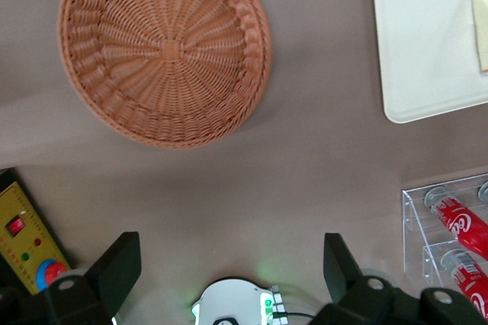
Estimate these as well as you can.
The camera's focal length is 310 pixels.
How much approach distance remains between the fingertips and the reddish-brown wicker basket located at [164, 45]? Round it. Say it as you would aloud.
thirteen inches
The reddish-brown wicker basket: lateral and vertical shift needed to align the TCP? Round it. Say it as you would aloud.
five inches left, five inches up
